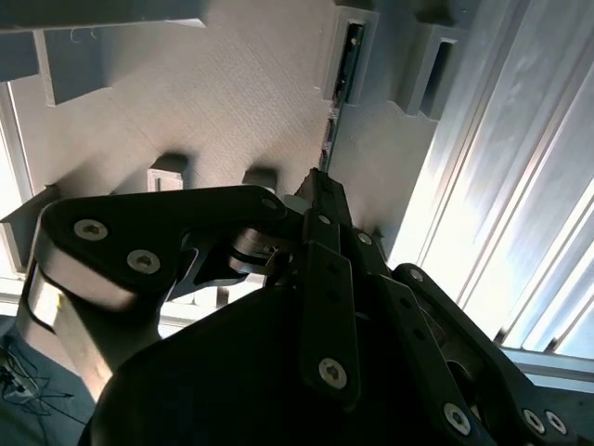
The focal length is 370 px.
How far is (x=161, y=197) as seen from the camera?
98mm

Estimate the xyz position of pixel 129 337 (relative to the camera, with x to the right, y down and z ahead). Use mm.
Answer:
(-33, 24, 73)

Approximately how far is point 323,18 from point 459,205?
12.2 centimetres

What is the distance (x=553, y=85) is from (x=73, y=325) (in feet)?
0.694

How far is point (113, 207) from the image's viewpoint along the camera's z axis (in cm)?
8.7

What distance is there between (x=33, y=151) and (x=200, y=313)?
141 millimetres

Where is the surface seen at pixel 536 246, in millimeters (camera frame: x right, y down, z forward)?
(144, 16, 217)

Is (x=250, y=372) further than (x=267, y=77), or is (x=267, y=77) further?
(x=267, y=77)

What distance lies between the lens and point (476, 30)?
0.528 ft

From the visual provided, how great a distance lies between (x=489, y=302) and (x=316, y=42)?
195mm

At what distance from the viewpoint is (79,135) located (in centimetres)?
18.7

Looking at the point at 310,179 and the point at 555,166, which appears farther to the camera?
the point at 555,166

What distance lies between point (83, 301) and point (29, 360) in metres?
2.024

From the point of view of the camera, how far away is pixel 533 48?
164 millimetres

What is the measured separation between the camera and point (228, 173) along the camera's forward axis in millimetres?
195

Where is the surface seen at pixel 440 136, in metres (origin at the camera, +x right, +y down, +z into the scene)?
(0.073, -0.042, 0.186)

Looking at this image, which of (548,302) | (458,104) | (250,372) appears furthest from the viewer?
(548,302)

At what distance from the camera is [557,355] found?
0.265 m

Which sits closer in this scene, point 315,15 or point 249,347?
point 249,347

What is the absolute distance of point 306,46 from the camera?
16.3 centimetres

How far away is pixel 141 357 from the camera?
62 millimetres

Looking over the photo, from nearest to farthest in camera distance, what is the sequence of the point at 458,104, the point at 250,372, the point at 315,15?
the point at 250,372 → the point at 315,15 → the point at 458,104

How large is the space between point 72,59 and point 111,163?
0.196 ft
